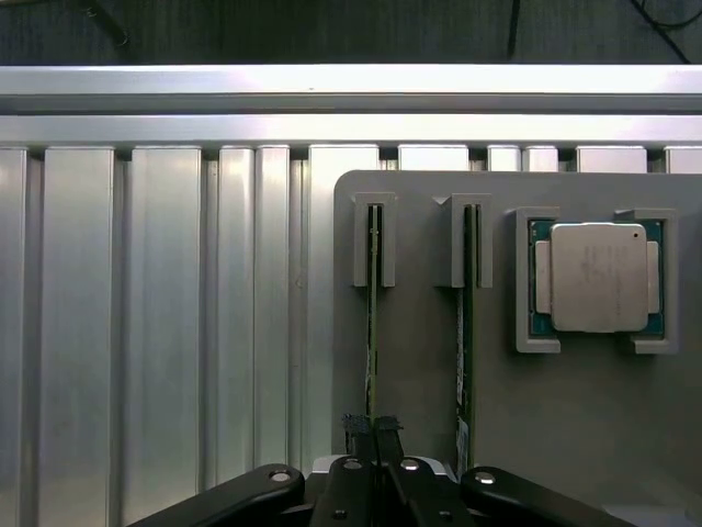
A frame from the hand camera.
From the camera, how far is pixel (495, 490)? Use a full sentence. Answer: The photo places pixel (495, 490) at a depth of 3.8 inches.
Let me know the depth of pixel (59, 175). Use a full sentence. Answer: Pixel (59, 175) appears at a camera distance of 7.6 inches.
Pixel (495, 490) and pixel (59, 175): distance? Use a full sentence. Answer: distance from pixel (495, 490) to pixel (59, 175) is roughly 8.3 inches
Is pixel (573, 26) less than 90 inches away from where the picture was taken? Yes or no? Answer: Yes.
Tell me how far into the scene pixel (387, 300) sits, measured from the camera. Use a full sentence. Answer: The scene depth at pixel (387, 300) is 7.2 inches.
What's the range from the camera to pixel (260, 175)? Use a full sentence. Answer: The range from the camera to pixel (260, 175) is 7.6 inches.
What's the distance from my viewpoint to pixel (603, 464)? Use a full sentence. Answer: The scene depth at pixel (603, 464) is 7.1 inches.
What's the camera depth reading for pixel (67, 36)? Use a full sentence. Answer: From the viewpoint of this photo, pixel (67, 36) is 41.5 inches away.
